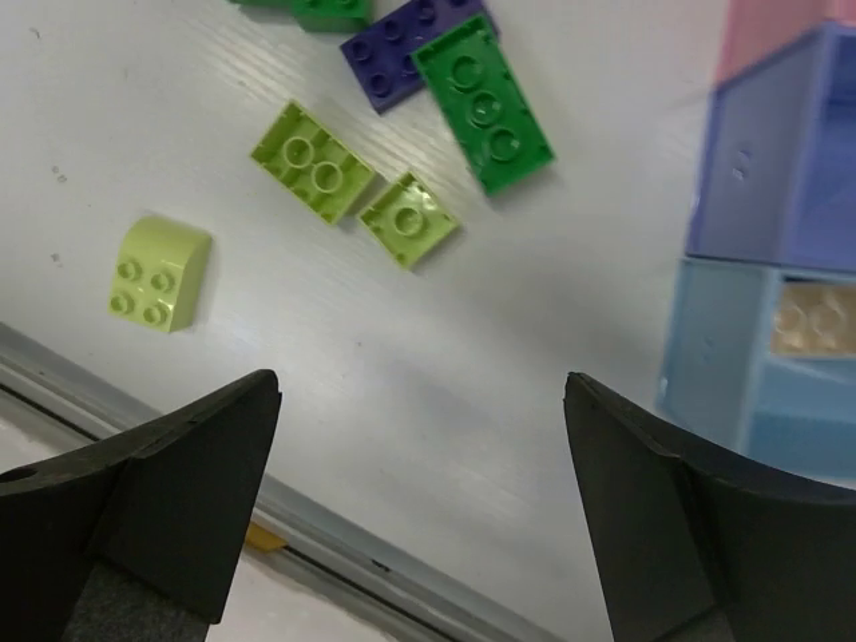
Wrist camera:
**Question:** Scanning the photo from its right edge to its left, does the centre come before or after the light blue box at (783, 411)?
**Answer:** after

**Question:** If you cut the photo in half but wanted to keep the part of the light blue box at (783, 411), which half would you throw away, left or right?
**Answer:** left

